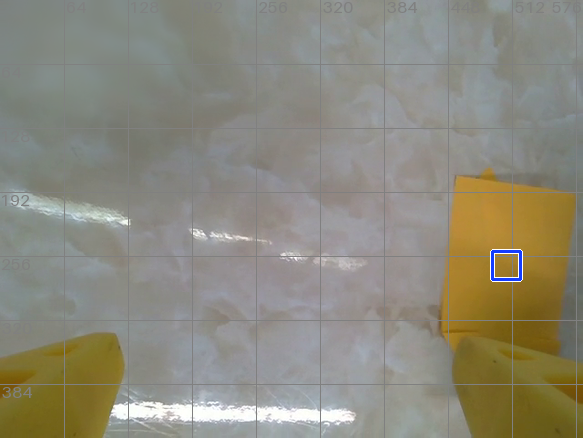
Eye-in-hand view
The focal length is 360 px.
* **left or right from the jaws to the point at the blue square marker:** Right
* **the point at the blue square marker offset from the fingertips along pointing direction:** 132 millimeters
